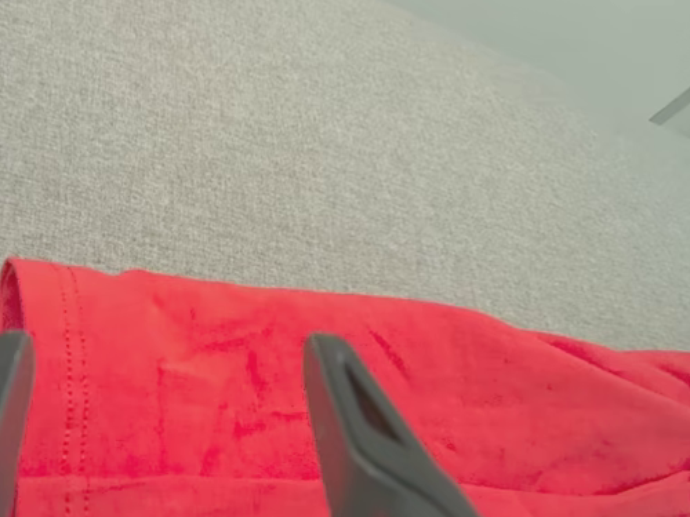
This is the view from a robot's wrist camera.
### the depth at the spot at pixel [460, 468]?
roughly 234 mm

### Looking from the camera, how much further away is the spot at pixel [565, 113] than the spot at pixel [340, 168]?
roughly 189 mm

### Checking: how far is the spot at pixel [610, 139] from my camera right now?
roughly 518 mm

### Which has the larger depth value, the spot at pixel [576, 276] or the spot at pixel [43, 451]?
the spot at pixel [576, 276]

### Depth of the spot at pixel [48, 381] from the viewer?
roughly 157 mm

### What is the true 3D distance from the spot at pixel [576, 276] to the spot at pixel [610, 139]?
roughly 181 mm

### What's the distance between the spot at pixel [565, 113] and the spot at pixel [43, 451]?
roughly 430 mm

